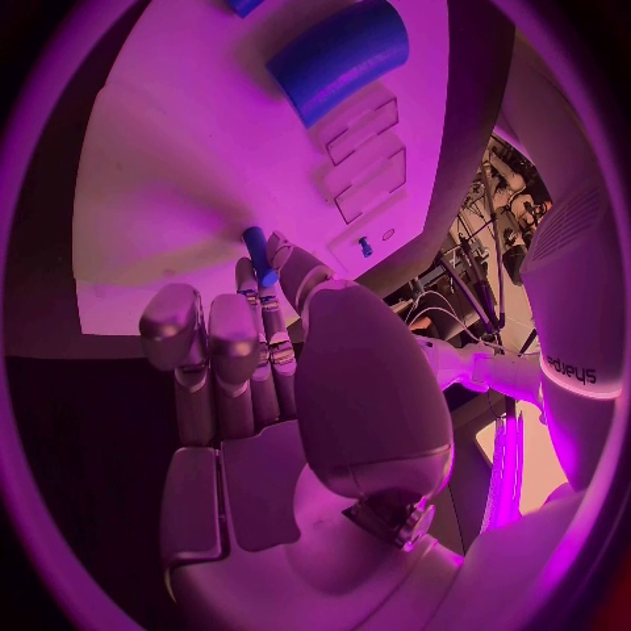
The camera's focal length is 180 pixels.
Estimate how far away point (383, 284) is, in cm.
51.0
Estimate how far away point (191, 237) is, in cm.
11.4
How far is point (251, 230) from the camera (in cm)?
13.0
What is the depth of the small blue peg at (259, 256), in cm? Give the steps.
Real span ~ 4.3 cm
Opposite edges: (250, 228), (270, 286)
Span in pixels = sqrt((270 - 250)**2 + (286 - 228)**2) = 61 px
Depth = focal length * real span / span in pixels = 180 * 4.3 / 61 = 12.7 cm
